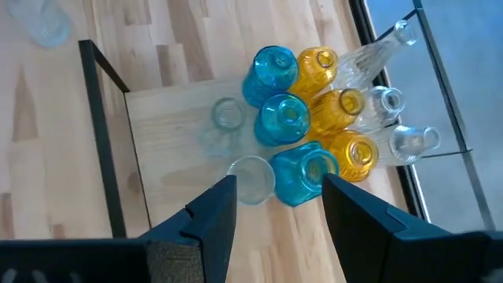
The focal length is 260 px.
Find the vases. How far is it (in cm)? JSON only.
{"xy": [302, 134], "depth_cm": 32.2}
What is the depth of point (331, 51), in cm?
34.3
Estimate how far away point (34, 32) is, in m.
0.376
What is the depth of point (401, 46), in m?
0.329
